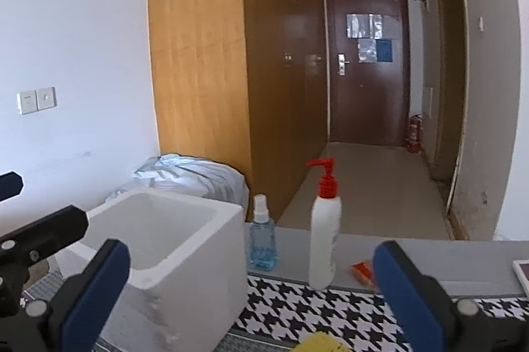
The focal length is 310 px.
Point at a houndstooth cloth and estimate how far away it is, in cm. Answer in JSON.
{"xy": [356, 322], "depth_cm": 35.7}
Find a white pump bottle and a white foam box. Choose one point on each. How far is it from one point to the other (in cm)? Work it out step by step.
White pump bottle: pixel (324, 241), depth ≈ 40.6 cm
White foam box: pixel (170, 276), depth ≈ 25.0 cm
Offset in the image plane ≈ 17.2 cm
Depth offset = 40.6 - 25.0 = 15.6 cm
Distance = sqrt(offset in the image plane^2 + depth offset^2) = sqrt(17.2^2 + 15.6^2) = 23.2 cm
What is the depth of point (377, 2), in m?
3.20
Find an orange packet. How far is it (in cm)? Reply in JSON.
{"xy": [364, 271], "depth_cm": 43.2}
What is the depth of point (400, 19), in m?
3.15
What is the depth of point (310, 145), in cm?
294.7
